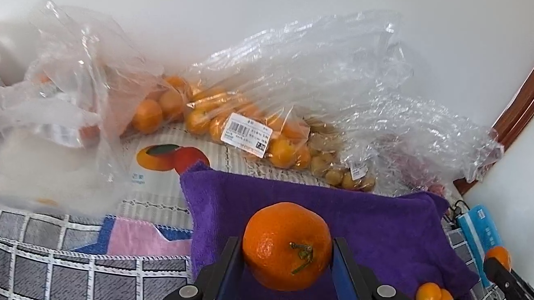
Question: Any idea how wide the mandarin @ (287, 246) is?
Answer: ~4.0 centimeters.

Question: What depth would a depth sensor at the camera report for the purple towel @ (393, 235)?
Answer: ~31.4 centimeters.

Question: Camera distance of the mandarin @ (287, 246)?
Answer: ~10.2 centimeters.

